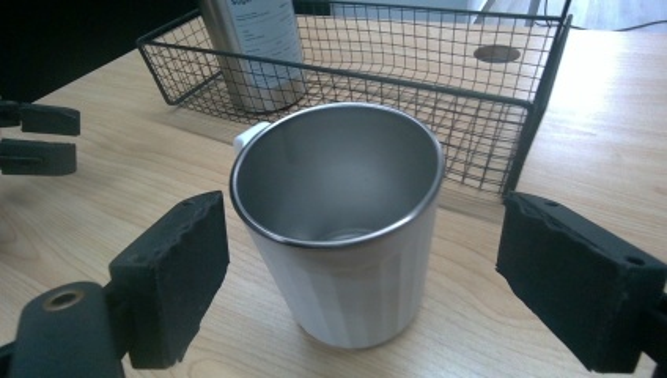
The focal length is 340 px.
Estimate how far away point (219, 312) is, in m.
0.209
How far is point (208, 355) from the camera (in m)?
0.192
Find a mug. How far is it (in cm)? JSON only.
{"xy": [339, 169], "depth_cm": 19.2}
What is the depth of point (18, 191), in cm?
32.8
